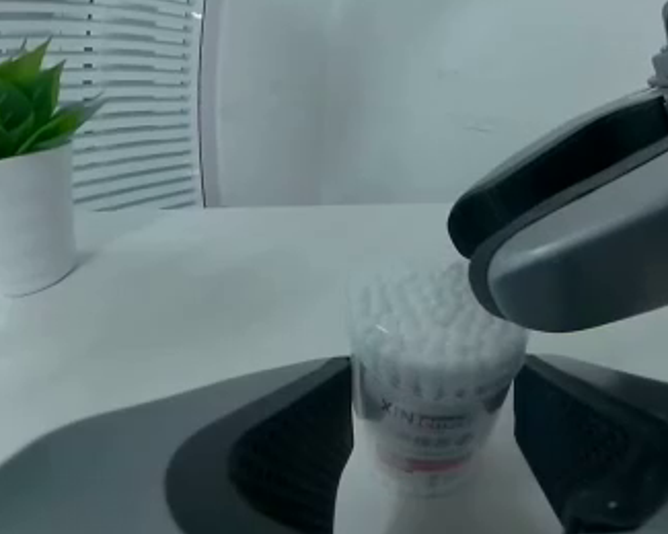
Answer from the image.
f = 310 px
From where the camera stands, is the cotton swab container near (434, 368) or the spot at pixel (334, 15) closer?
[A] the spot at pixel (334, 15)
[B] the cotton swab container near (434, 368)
B
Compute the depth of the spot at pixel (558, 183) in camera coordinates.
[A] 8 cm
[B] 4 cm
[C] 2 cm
A
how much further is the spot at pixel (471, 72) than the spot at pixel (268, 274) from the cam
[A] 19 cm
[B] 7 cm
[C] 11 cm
A
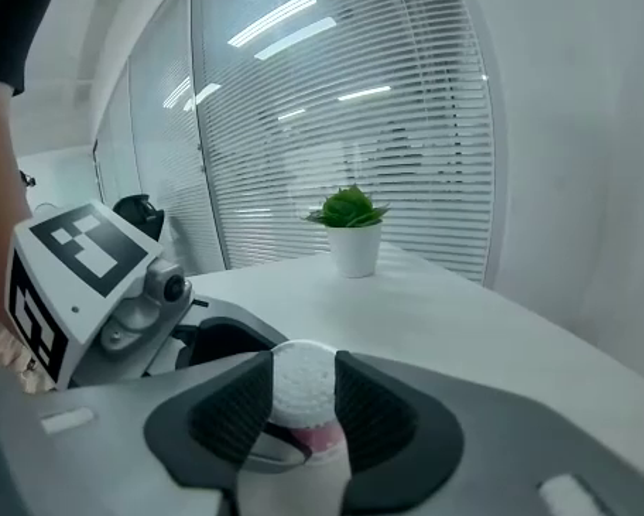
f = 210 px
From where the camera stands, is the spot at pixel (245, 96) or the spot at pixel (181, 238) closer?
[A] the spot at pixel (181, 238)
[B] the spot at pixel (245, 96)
B
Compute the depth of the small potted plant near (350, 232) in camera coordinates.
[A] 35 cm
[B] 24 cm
A
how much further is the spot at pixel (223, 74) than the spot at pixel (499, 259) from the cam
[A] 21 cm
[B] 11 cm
A
